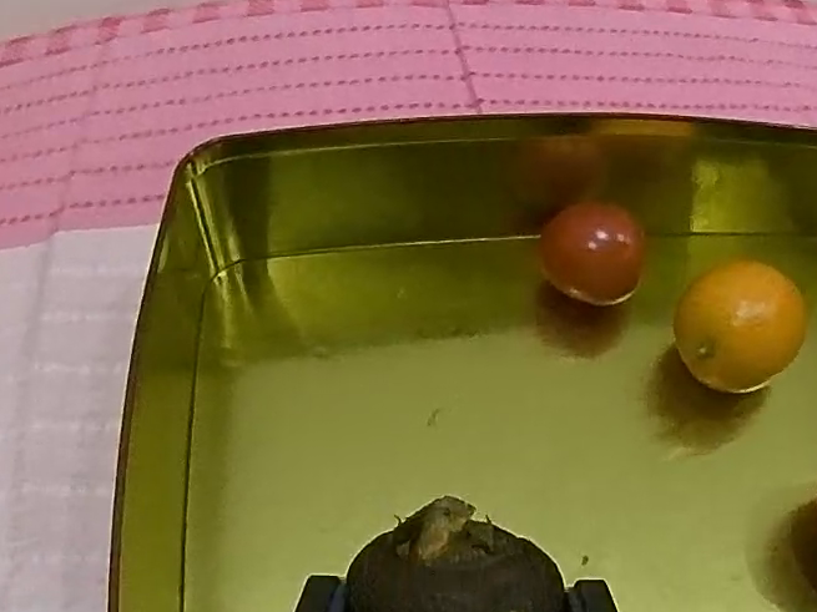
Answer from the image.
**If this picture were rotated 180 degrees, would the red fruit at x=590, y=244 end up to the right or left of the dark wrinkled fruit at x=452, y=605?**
left

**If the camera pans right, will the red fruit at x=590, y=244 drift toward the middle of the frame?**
yes

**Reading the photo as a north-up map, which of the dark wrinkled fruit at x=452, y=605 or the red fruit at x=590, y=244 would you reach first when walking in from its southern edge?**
the dark wrinkled fruit

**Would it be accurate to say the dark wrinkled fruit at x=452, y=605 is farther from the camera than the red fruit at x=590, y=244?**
no

